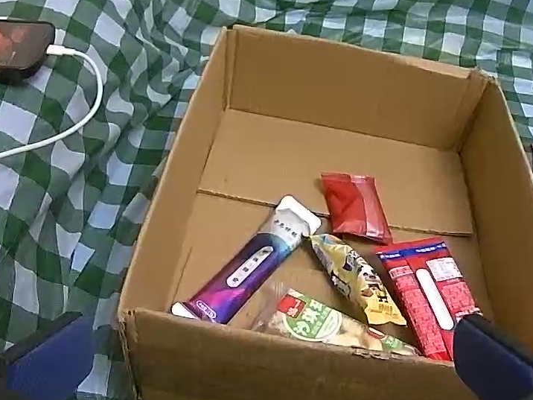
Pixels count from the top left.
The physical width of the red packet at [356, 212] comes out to 4.8 centimetres.
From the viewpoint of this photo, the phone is 39.1 centimetres away.
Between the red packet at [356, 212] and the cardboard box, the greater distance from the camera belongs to the cardboard box.
